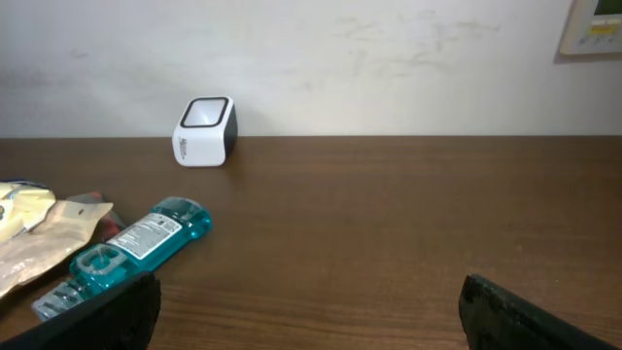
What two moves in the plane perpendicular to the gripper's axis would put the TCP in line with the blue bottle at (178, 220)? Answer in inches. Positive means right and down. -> -5.9, 4.9
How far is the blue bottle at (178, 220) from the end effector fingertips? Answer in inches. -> 11.9
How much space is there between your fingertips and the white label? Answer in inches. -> 11.8
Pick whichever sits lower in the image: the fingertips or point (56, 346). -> point (56, 346)
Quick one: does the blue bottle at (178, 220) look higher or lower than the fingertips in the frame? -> higher
